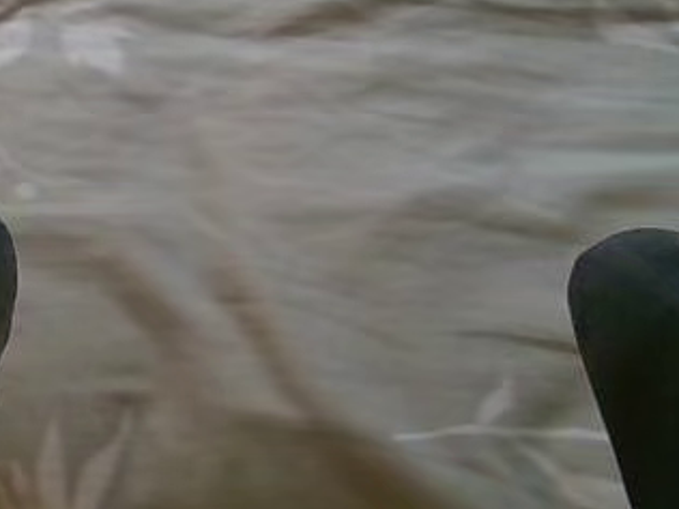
The surface at (x=471, y=501) appears at a camera distance of 11.8 in.
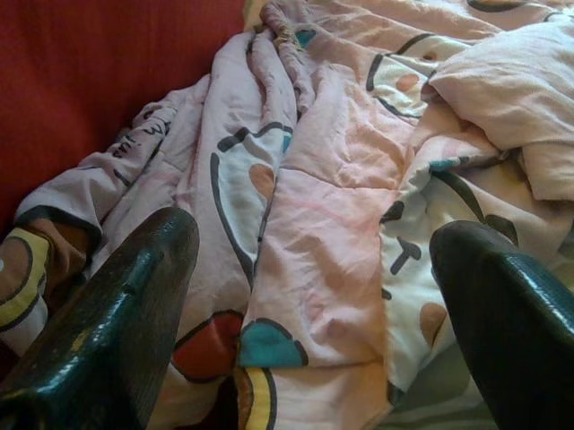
The surface at (x=514, y=209) appears at a camera distance of 9.7 in.
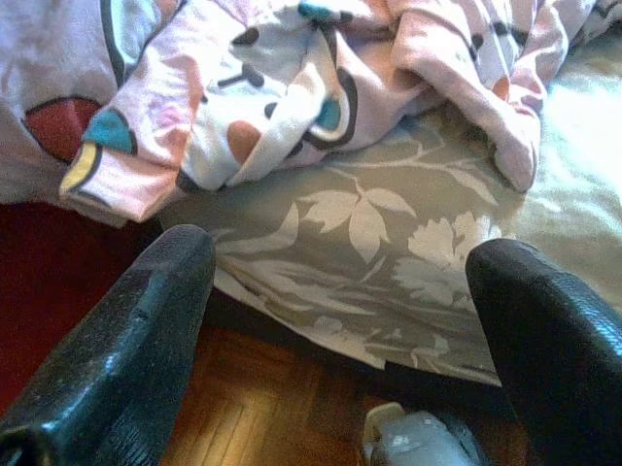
The surface at (x=506, y=265) appears at a camera distance of 3.3 in.
